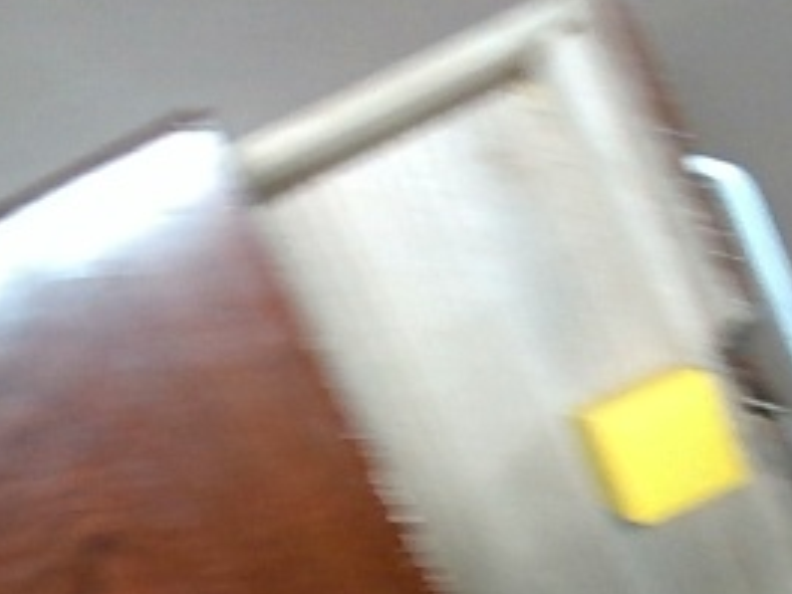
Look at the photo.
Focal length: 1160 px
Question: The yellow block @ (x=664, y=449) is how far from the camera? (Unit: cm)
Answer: 46.2 centimetres

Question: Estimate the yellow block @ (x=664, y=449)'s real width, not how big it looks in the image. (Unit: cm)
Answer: 5.7 centimetres

